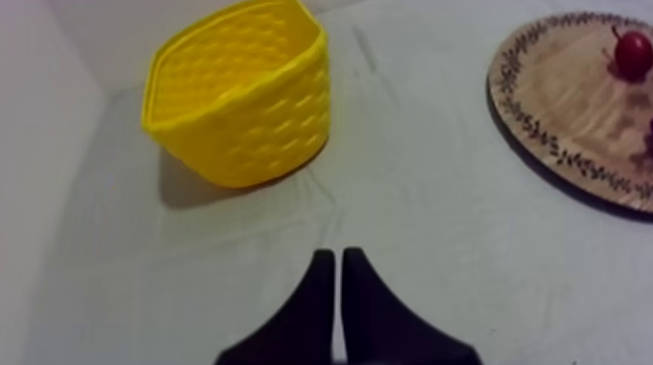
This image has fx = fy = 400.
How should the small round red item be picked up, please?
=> Please grip it gently around its sides so that it isn't squashed.
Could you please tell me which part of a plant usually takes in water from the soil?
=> The roots
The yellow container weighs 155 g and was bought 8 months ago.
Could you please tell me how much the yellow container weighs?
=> The yellow container weighs 155 g.
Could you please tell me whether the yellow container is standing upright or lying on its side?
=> Standing upright
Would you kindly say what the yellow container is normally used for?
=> Holding or storing small items
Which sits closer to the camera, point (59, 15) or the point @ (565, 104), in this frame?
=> The point @ (565, 104).
